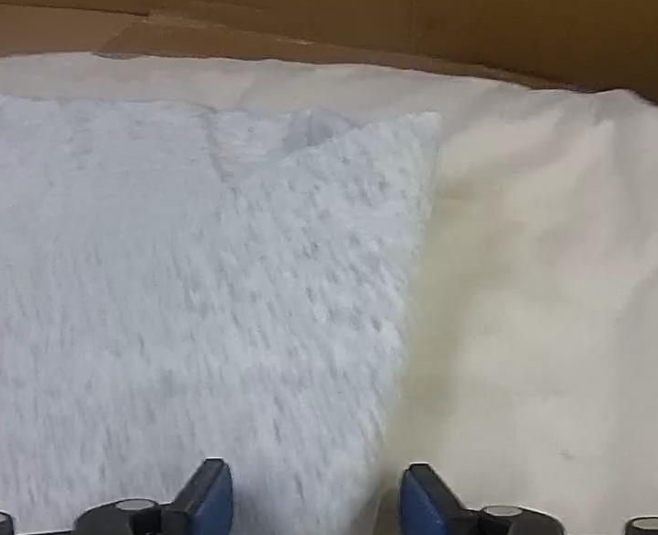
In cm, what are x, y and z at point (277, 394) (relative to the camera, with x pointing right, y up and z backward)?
(-1.4, -3.3, -17.6)

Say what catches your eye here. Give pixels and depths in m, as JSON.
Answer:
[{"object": "sweatshirt", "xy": [172, 280], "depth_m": 0.217}]

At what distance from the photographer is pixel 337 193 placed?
0.213m

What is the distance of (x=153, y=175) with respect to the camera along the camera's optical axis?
0.846 ft

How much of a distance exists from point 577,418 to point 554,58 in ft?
0.649

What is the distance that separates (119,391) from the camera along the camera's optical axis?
189 millimetres

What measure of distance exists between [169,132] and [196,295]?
9.4 cm

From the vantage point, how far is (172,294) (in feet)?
0.696

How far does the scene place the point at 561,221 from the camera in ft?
0.715

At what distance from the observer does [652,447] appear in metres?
0.160

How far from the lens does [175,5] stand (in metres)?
0.426

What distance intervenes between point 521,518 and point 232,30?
372 millimetres

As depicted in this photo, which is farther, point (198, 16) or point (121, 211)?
point (198, 16)

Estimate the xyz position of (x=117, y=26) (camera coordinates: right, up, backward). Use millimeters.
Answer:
(-148, 171, -445)

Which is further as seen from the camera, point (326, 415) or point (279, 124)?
point (279, 124)

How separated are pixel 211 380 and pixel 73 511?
53 mm

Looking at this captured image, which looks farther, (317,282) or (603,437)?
(317,282)

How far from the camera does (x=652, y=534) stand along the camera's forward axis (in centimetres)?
8.3
